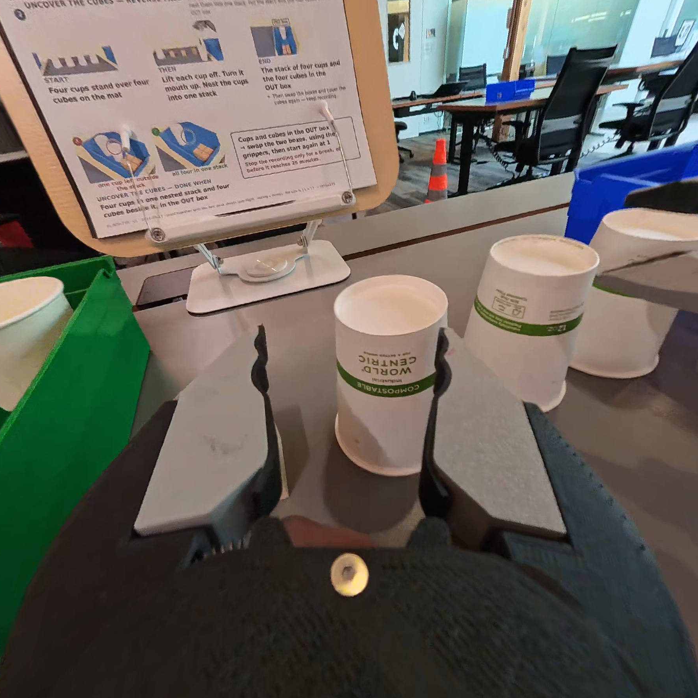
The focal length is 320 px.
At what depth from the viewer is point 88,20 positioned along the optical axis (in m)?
0.27

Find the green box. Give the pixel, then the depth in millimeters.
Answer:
(49, 385), 174 millimeters

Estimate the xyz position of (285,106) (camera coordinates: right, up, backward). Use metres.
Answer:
(-0.062, 0.239, -0.318)

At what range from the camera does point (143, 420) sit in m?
0.27

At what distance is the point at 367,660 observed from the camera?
4.1cm

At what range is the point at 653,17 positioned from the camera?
4.60m

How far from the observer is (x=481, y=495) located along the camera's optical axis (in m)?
0.07

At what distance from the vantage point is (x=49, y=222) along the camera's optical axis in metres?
1.53

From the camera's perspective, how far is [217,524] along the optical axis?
0.201ft

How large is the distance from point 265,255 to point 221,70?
0.24 m

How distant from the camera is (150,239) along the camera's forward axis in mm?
310

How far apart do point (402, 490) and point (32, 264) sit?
206.7 centimetres

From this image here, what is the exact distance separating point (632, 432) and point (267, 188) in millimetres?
376

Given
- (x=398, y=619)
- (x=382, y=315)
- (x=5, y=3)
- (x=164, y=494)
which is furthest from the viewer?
(x=5, y=3)

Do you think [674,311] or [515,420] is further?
[674,311]

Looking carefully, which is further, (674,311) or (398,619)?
(674,311)

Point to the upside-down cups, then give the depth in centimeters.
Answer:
(388, 369), 16.6 centimeters

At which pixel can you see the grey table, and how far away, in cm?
(648, 488), 18.9 cm

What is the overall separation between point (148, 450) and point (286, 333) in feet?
0.94

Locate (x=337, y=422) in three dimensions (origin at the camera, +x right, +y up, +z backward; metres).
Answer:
(-0.008, -0.055, -0.233)
